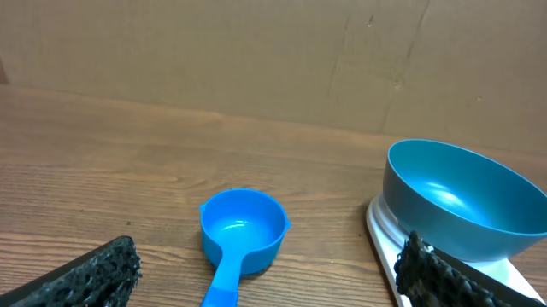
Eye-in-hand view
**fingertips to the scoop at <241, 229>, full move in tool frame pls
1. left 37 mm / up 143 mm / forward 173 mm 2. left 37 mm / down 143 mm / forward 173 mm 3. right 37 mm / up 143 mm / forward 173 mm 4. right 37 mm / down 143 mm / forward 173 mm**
2. left 37 mm / down 143 mm / forward 173 mm

